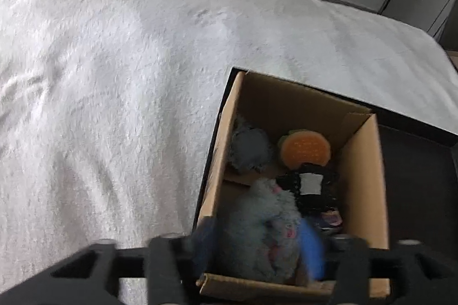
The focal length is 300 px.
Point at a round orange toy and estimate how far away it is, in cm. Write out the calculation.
Location: (301, 146)
Endpoints: (280, 151), (330, 145)
Size in pixels = √((330 − 280)² + (151 − 145)²) = 50 px
Real size ≈ 5.4 cm
Depth = focal length × real size ÷ size in pixels = 300 × 5.4 ÷ 50 = 32.4 cm
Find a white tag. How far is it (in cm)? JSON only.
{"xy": [310, 181], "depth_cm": 27.8}
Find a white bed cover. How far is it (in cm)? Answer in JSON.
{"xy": [79, 91], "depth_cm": 33.9}
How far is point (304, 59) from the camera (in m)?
0.486
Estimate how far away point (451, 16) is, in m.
0.680
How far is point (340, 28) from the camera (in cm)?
57.8
